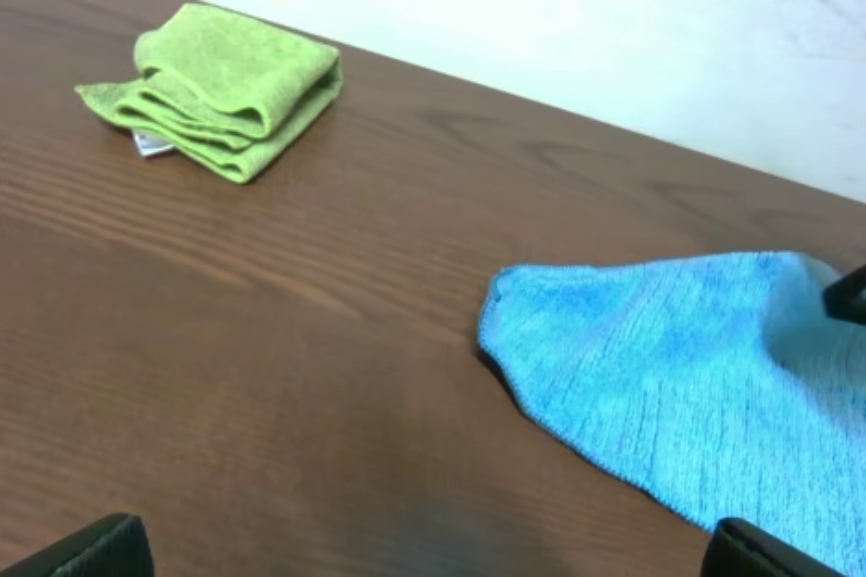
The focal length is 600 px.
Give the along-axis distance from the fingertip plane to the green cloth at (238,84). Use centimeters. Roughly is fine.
35 cm.

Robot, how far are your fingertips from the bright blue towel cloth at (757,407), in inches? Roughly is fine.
12 in.

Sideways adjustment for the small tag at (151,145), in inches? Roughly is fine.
Left by 7 in.

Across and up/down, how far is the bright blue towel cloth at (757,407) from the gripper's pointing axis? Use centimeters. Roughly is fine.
Right by 19 cm; down by 11 cm.

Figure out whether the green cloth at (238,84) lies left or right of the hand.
Left.

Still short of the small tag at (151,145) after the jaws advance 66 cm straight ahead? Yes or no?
No.

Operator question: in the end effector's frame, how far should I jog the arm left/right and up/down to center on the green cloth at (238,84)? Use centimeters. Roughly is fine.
Left by 12 cm; up by 5 cm.

